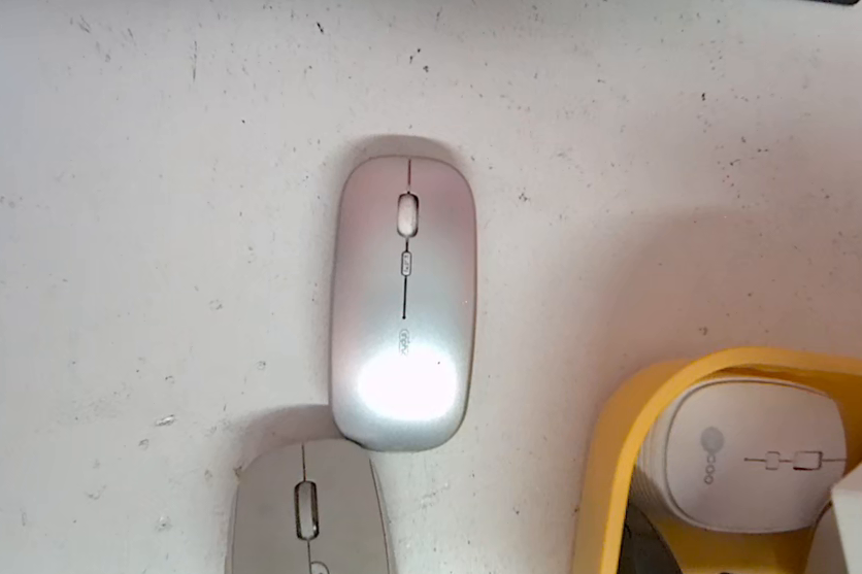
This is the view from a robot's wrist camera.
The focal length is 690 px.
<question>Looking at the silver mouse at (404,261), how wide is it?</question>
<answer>2.2 in, roughly.</answer>
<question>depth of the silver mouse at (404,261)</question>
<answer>Around 10.5 in.</answer>
